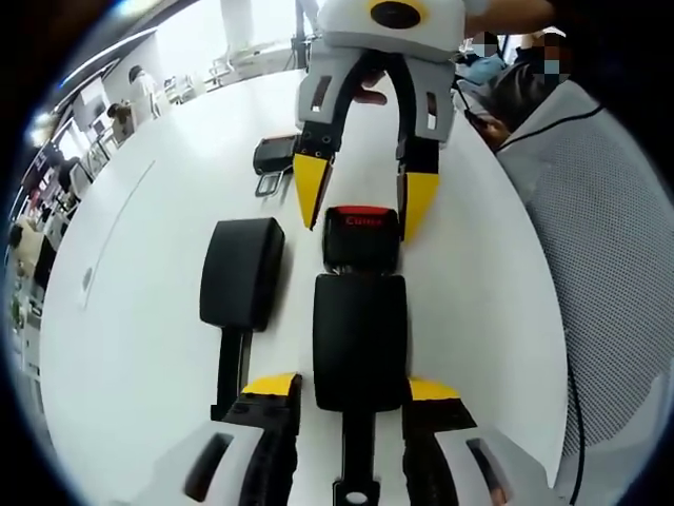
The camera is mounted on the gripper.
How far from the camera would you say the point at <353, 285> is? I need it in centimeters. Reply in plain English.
Along the camera's viewing axis, the point at <353, 285> is 11.2 cm out.
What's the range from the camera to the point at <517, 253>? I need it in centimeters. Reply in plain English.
Relative to the camera, the point at <517, 253> sits at a depth of 15.9 cm.
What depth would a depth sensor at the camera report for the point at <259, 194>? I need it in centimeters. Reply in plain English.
By my estimate, the point at <259, 194> is 18.6 cm from the camera.
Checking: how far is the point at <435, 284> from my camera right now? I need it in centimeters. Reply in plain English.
The range from the camera to the point at <435, 284> is 14.9 cm.
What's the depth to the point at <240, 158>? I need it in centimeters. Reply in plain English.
The point at <240, 158> sits 21.8 cm from the camera.
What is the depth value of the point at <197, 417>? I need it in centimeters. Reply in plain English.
The scene depth at the point at <197, 417> is 10.4 cm.
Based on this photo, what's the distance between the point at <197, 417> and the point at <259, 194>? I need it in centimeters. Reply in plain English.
Measured in 3D, the distance from the point at <197, 417> to the point at <259, 194> is 19.3 cm.
